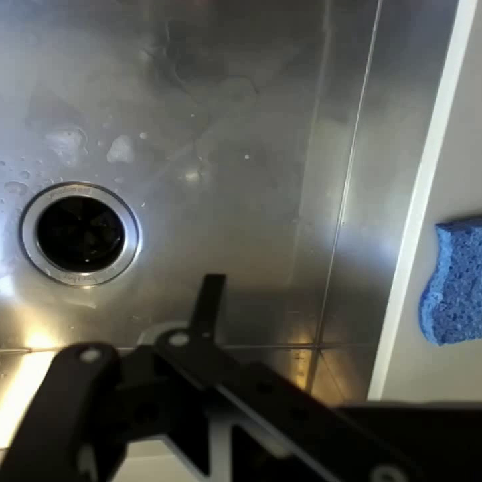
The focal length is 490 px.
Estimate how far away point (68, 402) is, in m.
0.093
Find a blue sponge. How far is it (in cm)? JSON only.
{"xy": [479, 238], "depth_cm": 37.5}
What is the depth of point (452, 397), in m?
0.460
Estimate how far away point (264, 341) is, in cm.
61.2
